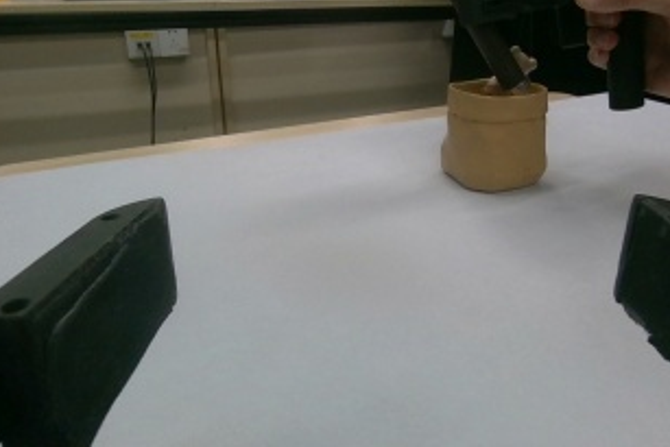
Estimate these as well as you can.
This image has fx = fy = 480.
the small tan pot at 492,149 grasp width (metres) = 0.076
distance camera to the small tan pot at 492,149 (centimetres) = 36.5
